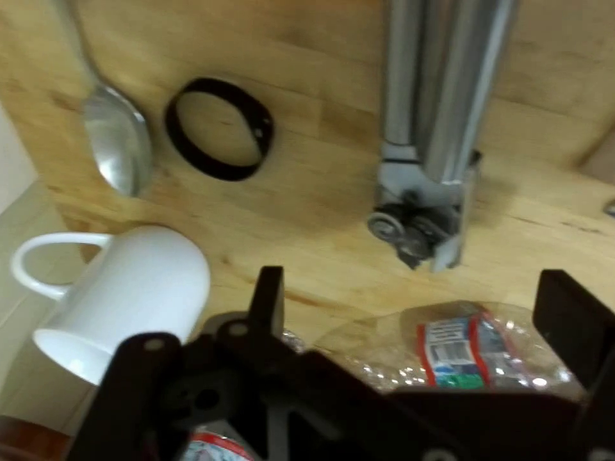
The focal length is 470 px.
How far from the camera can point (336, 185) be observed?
25.5 cm

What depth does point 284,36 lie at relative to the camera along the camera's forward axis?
0.655 ft

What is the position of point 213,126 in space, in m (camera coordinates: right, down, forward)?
(-0.051, -0.056, 0.254)

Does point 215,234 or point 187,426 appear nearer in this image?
point 187,426

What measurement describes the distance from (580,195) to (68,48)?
0.261 metres

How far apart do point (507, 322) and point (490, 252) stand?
55 millimetres

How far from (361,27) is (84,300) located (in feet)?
0.783

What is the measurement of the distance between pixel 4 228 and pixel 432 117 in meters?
1.060

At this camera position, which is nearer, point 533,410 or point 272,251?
point 533,410

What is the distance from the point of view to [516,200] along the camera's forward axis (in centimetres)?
22.1

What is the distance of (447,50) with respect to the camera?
15.0 cm

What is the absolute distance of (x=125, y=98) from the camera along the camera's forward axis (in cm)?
25.4

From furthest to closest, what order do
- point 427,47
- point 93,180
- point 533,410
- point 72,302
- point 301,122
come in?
point 93,180 > point 72,302 > point 301,122 > point 427,47 > point 533,410

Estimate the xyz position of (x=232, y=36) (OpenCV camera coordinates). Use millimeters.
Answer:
(-33, -86, 209)

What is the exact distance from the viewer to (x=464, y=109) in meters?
0.160

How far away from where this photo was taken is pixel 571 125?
185 mm

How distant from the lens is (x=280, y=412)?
0.311ft

